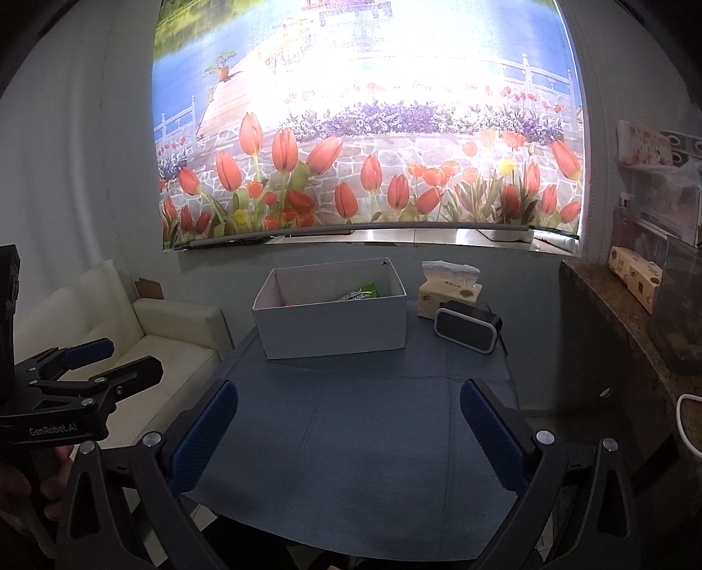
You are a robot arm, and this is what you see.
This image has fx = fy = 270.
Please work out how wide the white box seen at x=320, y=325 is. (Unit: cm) Close to 27.9 cm.
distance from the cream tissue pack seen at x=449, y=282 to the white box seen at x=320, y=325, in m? Just about 0.304 m.
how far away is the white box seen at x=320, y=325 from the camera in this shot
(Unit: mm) Maybe 493 mm.
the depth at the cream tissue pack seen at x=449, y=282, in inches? Approximately 22.6 in.
